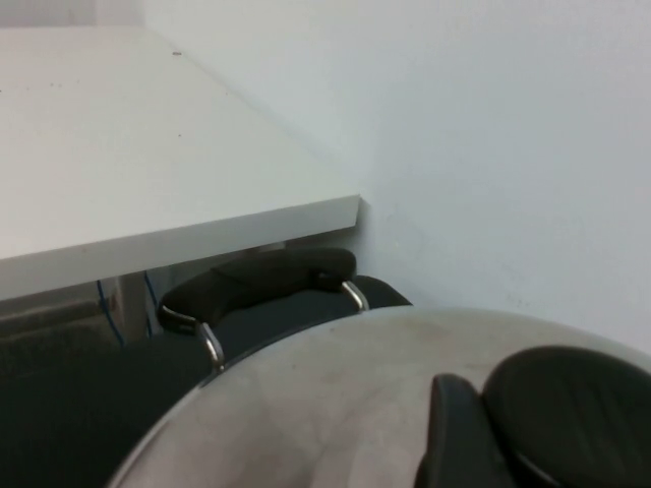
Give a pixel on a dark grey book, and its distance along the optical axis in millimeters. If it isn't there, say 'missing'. missing
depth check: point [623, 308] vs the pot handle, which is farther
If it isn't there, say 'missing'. point [623, 308]
